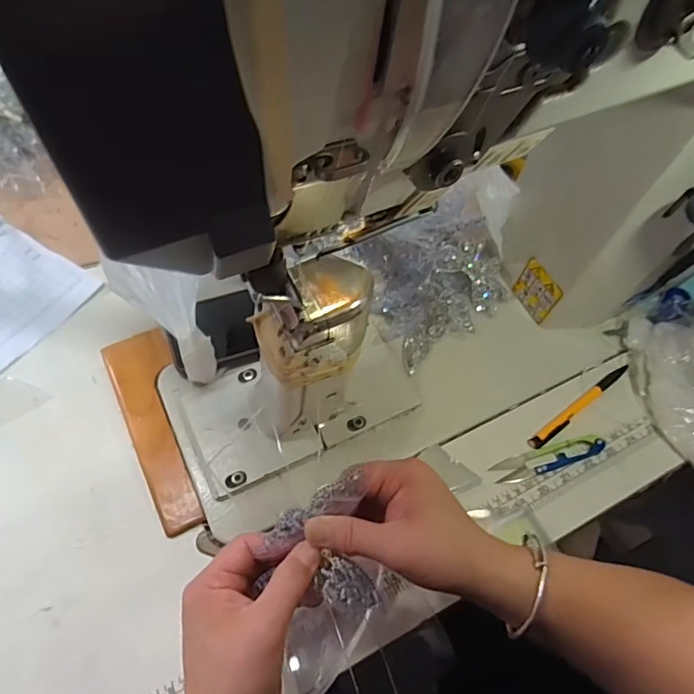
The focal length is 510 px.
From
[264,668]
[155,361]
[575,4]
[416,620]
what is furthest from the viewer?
[155,361]

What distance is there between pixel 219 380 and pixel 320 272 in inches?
7.56

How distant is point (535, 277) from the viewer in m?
0.506

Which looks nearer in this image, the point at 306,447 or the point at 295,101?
the point at 295,101

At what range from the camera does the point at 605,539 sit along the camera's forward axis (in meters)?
1.036

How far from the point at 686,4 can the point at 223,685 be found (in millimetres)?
354

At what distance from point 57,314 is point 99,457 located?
18.2cm

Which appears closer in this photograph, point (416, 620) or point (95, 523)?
point (416, 620)

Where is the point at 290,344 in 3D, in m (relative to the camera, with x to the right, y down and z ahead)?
(-0.035, -0.002, 0.323)

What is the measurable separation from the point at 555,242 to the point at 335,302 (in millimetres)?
258

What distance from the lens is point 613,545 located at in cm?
102.4

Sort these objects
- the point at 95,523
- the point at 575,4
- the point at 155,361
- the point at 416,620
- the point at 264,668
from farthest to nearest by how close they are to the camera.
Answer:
the point at 155,361, the point at 95,523, the point at 416,620, the point at 264,668, the point at 575,4

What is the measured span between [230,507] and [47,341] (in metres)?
0.274

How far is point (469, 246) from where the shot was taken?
0.535 meters

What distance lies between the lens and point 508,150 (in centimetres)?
24.5

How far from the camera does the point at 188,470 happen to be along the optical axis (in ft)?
1.428

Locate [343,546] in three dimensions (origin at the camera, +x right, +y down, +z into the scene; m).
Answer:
(-0.002, 0.116, 0.298)

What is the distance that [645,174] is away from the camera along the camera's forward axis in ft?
1.169

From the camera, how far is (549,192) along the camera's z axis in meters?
0.452

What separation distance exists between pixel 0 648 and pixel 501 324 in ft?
1.633

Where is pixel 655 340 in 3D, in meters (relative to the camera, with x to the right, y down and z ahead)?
(0.300, -0.006, 0.496)

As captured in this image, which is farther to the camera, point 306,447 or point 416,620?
point 306,447

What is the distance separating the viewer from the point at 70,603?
0.385 meters
